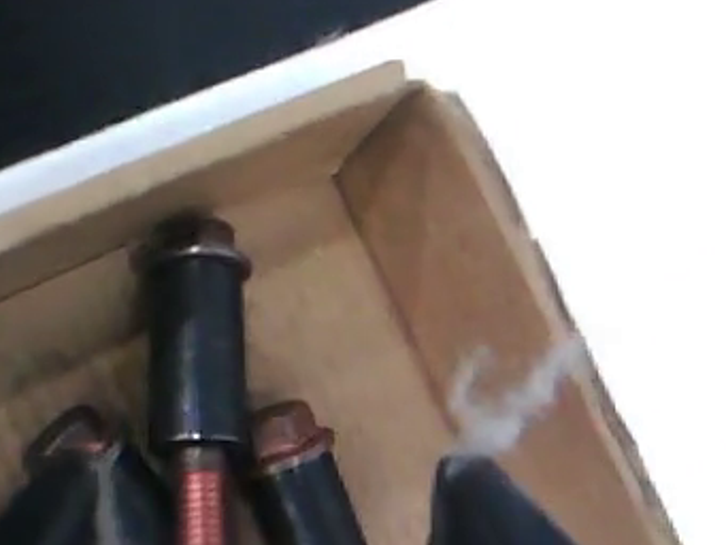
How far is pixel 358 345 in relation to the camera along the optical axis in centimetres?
22.9

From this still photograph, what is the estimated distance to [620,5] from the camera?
11.13 inches

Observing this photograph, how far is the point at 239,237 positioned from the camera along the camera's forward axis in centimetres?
21.9

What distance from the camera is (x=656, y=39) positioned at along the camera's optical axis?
287mm

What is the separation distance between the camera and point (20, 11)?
0.21 m

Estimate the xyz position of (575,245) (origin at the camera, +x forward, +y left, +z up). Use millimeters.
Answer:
(263, -51, 7)

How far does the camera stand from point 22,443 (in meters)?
0.19

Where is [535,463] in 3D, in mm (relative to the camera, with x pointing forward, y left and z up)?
(217, -34, -38)

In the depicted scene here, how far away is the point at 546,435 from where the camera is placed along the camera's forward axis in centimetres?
21.3

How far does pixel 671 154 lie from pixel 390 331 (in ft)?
0.33

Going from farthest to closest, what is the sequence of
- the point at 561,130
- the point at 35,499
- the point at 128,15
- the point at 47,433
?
the point at 561,130 > the point at 128,15 > the point at 47,433 > the point at 35,499

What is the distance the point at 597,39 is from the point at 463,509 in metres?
0.20

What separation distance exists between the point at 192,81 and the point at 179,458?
0.272ft

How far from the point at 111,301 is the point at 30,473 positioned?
0.04 metres

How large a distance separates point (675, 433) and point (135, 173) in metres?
0.16

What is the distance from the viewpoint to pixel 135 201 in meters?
0.17

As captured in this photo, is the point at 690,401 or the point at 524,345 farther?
the point at 690,401

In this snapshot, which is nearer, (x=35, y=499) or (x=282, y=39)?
(x=35, y=499)

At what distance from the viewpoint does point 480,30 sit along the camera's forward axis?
0.26m

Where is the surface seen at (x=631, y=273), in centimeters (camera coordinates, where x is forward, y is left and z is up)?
(27.0, -6.6, 0.0)

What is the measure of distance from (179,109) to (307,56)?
0.04 meters

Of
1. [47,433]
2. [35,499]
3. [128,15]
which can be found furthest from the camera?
[128,15]
